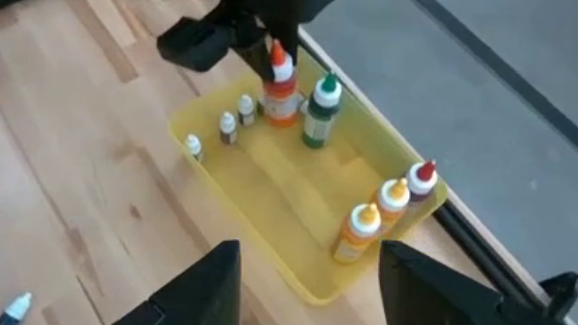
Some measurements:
Input: Which of the bottle seen at 321,110 or the white cap seen at 227,121 could be slid left, as the camera sees it, without getting any closer to the other?
Output: the white cap
Input: To slide the white cap seen at 227,121 away from the bottle seen at 321,110, which way should I push it, left or right, from the camera's view?
Output: left
